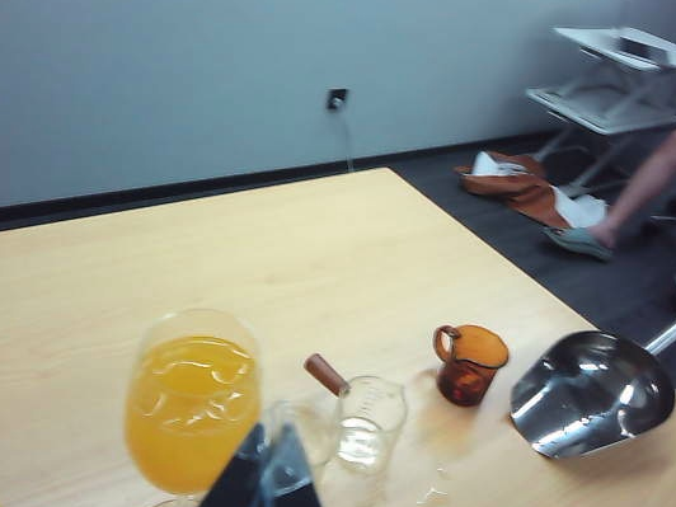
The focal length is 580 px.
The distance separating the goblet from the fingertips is 220 millimeters.
